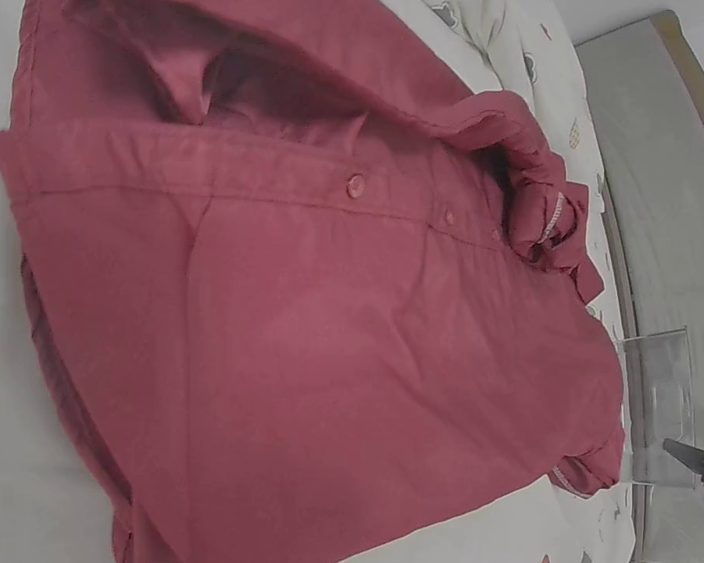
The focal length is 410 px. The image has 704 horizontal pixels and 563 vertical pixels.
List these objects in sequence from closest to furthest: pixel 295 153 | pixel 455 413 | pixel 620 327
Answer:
pixel 295 153 < pixel 455 413 < pixel 620 327

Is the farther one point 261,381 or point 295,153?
point 295,153

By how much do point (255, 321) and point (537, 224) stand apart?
1.031 ft

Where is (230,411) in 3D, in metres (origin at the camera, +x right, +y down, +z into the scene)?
(-0.044, 0.047, 0.138)

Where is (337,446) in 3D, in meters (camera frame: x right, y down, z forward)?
(-0.005, 0.070, 0.164)

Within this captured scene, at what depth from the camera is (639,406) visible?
0.509m

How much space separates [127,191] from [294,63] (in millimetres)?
85

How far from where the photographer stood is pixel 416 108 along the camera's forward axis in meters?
0.241

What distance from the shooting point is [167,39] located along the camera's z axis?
129 mm

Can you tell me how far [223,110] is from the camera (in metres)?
0.182

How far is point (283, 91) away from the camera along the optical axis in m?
0.203

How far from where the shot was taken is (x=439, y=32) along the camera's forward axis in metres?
0.461

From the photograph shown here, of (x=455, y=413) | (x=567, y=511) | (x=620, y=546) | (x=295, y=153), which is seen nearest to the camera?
(x=295, y=153)

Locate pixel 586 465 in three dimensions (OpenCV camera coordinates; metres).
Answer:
(0.229, 0.159, 0.333)

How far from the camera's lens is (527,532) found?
1.016ft

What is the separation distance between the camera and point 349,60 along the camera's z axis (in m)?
0.181

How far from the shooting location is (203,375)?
0.134m

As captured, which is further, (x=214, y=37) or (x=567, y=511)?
(x=567, y=511)

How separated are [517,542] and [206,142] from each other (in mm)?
370

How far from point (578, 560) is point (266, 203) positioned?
54.2 centimetres

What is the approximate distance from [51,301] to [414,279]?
189 millimetres

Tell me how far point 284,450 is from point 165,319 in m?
0.068

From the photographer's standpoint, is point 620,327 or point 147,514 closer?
point 147,514
